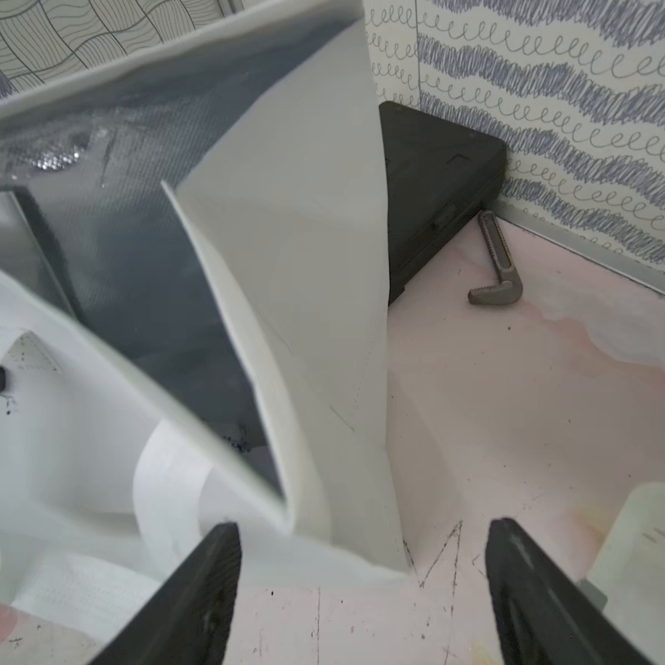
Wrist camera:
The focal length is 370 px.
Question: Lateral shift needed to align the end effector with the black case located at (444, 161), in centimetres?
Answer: 8.6 cm right.

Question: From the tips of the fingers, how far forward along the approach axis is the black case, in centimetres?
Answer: 36.5 cm.

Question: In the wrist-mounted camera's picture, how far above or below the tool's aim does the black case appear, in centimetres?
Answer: 5.7 cm up.

